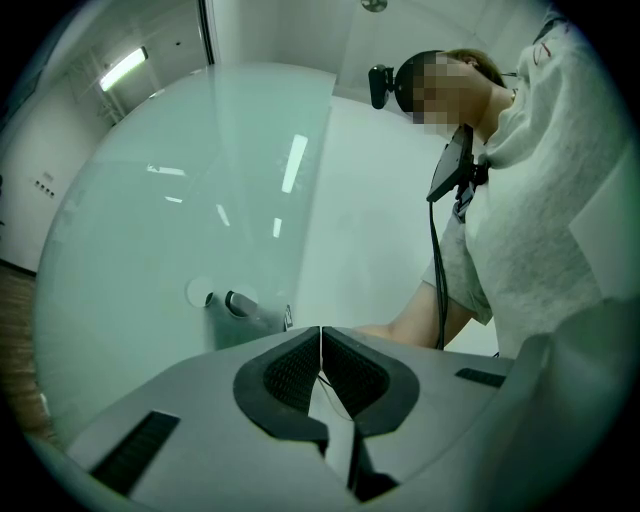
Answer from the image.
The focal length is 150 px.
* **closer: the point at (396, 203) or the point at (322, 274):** the point at (322, 274)
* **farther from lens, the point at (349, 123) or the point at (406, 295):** the point at (349, 123)
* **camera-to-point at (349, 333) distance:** 94 mm
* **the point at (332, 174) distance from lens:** 570 mm
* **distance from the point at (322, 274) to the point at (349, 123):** 910 mm
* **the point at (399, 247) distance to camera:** 497 mm
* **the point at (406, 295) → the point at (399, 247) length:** 167 mm
